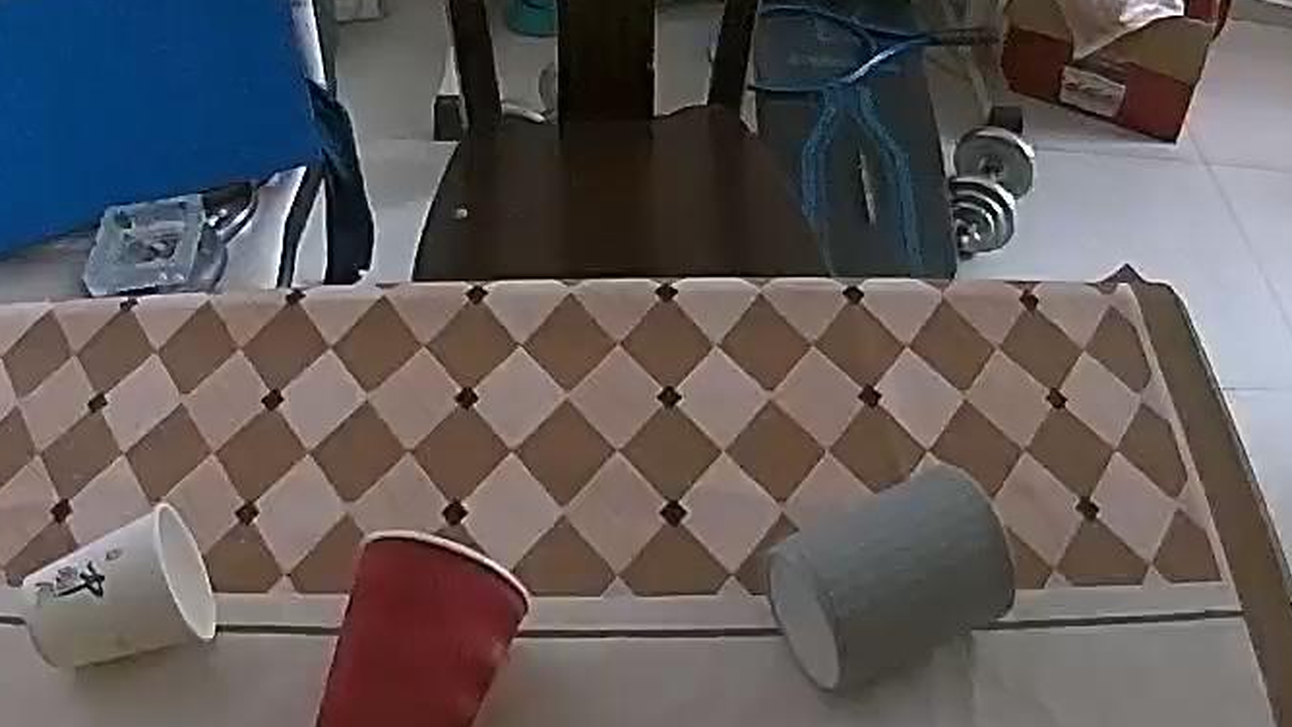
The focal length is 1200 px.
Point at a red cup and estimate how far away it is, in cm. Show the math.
Location: (429, 621)
Edges: (339, 635), (485, 697)
Apparent span = √((485 - 339)² + (697 - 635)²) = 159 px
Real span ≈ 7.3 cm
Distance from the camera = focal length · real span / apparent span = 1200 · 7.3 / 159 = 55.1 cm
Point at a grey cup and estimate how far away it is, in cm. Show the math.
Location: (913, 568)
Edges: (855, 506), (928, 651)
Apparent span = √((928 - 855)² + (651 - 506)²) = 162 px
Real span ≈ 7.8 cm
Distance from the camera = focal length · real span / apparent span = 1200 · 7.8 / 162 = 57.8 cm
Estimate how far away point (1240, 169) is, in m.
2.095
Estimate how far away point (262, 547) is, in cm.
63.0
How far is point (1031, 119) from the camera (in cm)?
213.2
